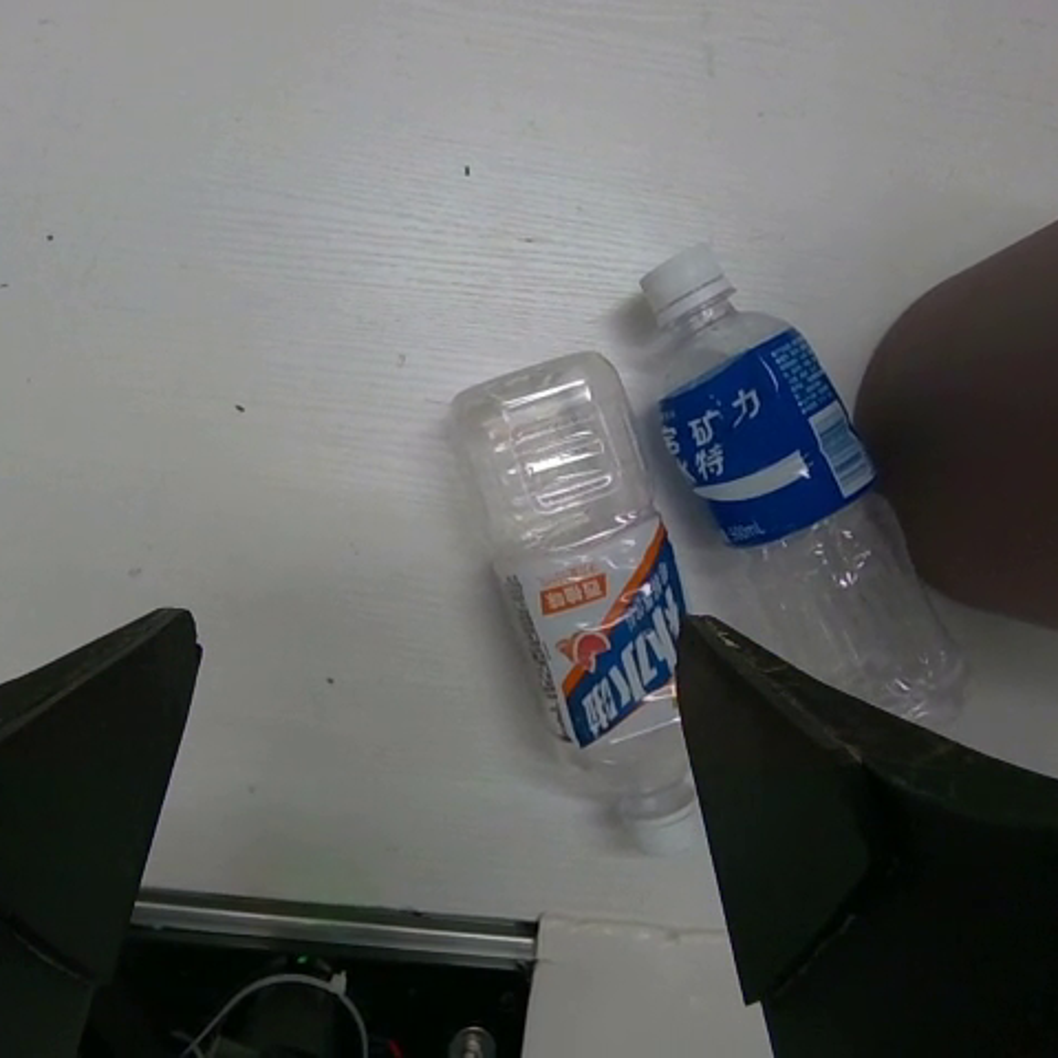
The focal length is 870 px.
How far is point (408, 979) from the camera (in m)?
0.371
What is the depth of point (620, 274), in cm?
37.3
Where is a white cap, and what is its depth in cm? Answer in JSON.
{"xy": [691, 281], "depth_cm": 33.1}
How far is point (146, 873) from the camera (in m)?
0.369
